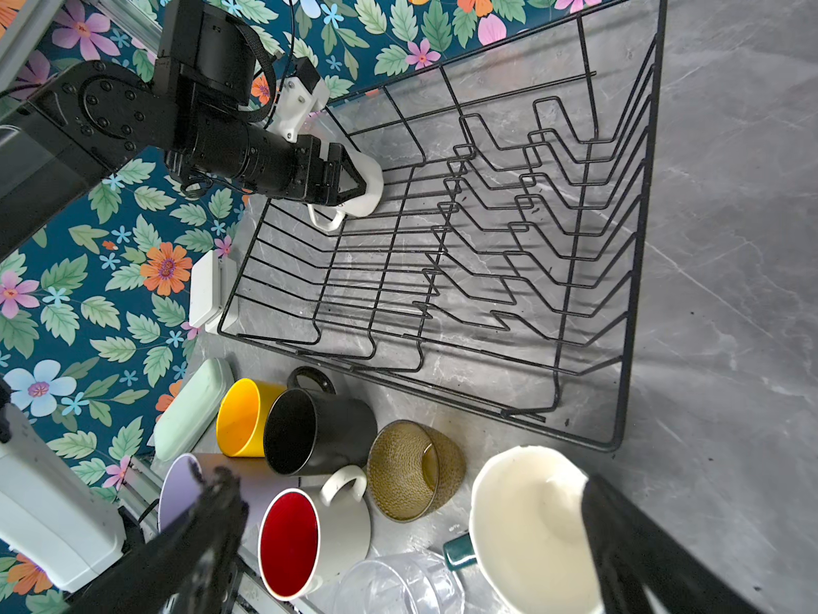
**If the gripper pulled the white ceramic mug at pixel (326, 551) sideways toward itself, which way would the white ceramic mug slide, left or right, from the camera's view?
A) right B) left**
A

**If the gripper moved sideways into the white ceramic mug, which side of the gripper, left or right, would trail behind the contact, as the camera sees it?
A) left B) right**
B

